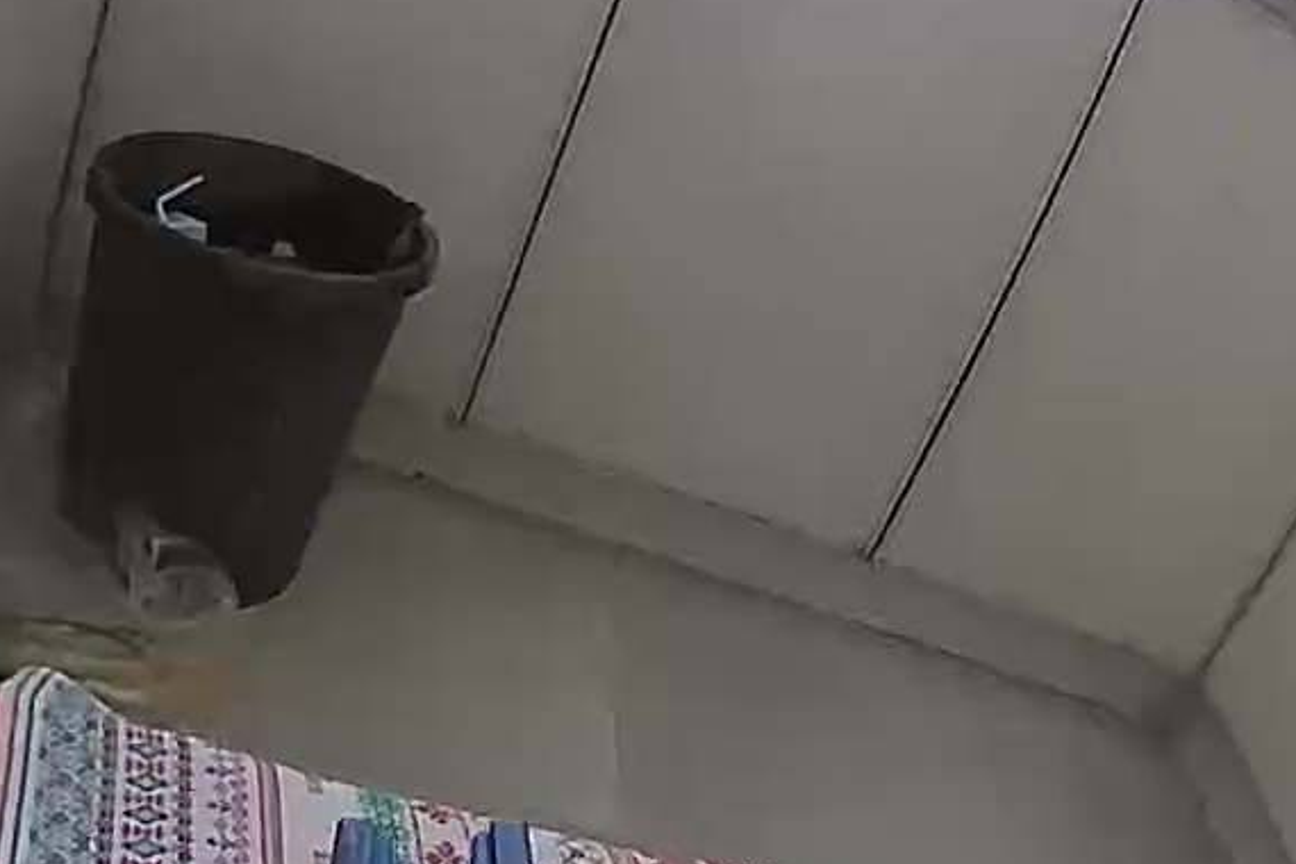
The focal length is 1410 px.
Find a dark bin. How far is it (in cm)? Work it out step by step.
Location: (228, 358)
Opposite edges: (83, 300), (357, 411)
Size in pixels = √((357 − 83)² + (411 − 300)²) = 296 px
Real size ≈ 21.2 cm
Depth = focal length × real size / size in pixels = 1410 × 21.2 / 296 = 101.0 cm
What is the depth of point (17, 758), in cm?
51.8
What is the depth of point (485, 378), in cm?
123.8
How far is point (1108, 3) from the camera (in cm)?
100.7
